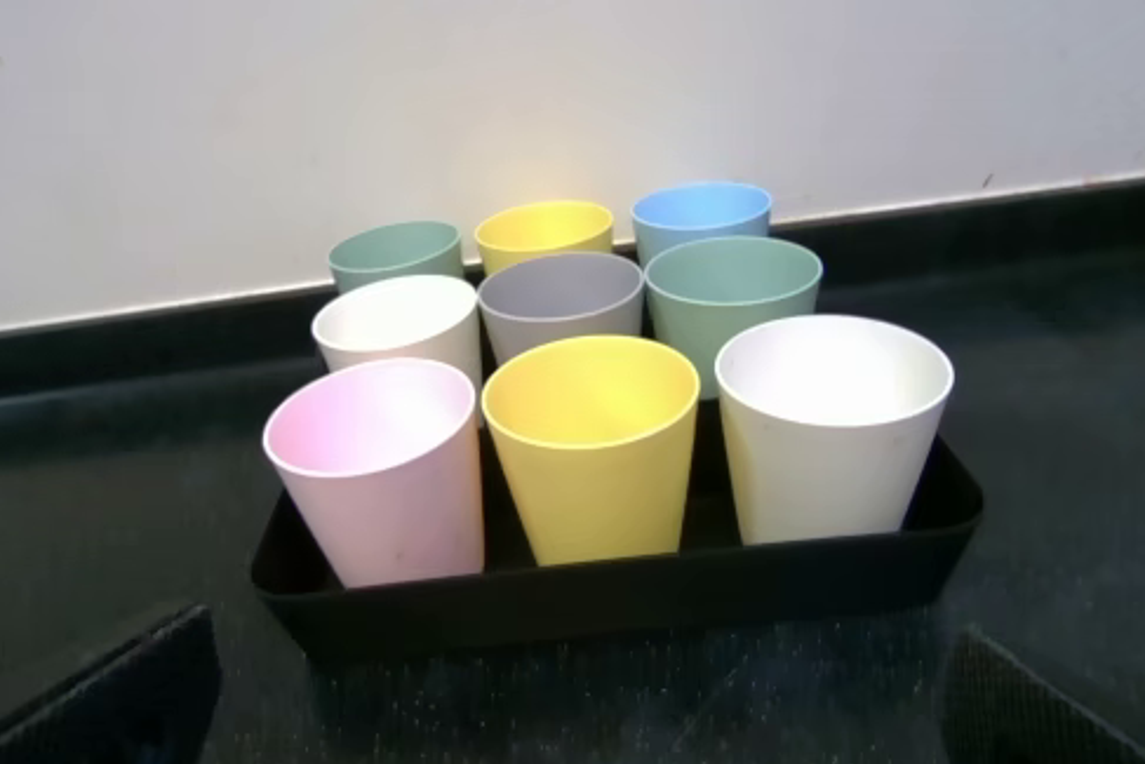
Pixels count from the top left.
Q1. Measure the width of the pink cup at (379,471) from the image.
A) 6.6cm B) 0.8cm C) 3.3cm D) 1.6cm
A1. A

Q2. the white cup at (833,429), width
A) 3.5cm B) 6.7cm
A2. B

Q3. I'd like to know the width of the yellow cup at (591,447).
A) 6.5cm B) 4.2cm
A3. A

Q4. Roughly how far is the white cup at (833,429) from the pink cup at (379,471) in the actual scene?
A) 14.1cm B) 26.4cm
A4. A

